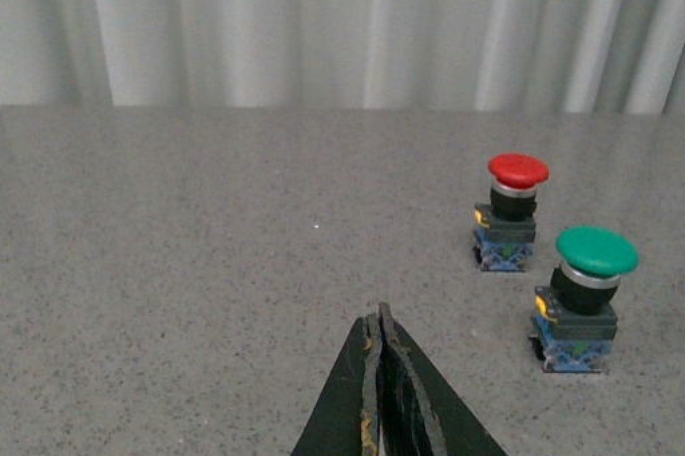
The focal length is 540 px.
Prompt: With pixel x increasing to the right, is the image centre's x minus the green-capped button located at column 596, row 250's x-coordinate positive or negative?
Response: negative

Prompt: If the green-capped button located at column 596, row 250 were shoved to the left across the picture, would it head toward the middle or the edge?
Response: the middle

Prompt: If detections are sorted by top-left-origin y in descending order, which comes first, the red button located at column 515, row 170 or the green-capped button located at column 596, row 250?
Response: the green-capped button

